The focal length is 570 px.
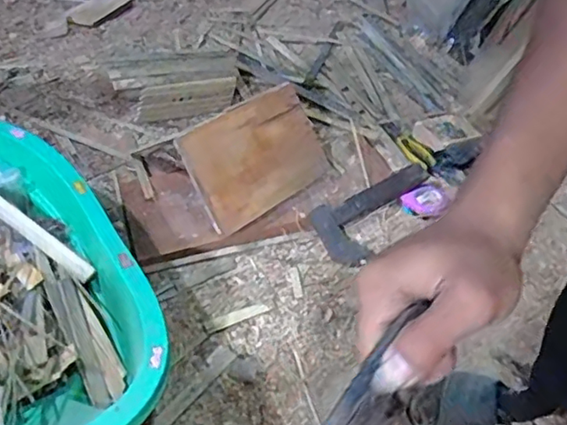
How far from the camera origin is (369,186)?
1184 millimetres

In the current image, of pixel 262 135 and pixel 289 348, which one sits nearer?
pixel 289 348

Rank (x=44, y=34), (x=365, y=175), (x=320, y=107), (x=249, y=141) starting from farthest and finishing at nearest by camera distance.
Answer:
1. (x=44, y=34)
2. (x=320, y=107)
3. (x=365, y=175)
4. (x=249, y=141)

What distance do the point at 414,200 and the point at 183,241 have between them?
18.14 inches

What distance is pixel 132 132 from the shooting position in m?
1.294

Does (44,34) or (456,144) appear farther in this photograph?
(44,34)

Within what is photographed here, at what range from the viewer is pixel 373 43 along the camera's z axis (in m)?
1.590

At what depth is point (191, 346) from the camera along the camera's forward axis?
0.936 meters

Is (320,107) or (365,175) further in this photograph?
(320,107)

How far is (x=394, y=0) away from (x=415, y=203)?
991mm

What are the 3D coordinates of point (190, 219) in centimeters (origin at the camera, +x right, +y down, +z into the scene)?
(-17.8, 1.2, 108.4)

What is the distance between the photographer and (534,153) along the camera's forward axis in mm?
334

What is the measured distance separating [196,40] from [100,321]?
946 mm

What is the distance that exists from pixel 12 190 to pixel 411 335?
90.5 cm

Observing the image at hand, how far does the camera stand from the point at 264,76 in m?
1.478

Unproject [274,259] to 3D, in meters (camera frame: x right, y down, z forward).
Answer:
(-0.017, 0.085, 1.070)

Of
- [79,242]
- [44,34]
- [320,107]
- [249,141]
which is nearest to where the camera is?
[79,242]

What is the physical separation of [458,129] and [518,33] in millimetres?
285

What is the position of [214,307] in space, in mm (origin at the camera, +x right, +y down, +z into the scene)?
(-121, 161, 993)

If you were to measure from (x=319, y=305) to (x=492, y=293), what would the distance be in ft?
2.391

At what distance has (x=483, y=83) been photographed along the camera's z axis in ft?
4.475

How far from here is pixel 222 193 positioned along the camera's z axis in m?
1.027

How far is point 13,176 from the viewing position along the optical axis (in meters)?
0.995
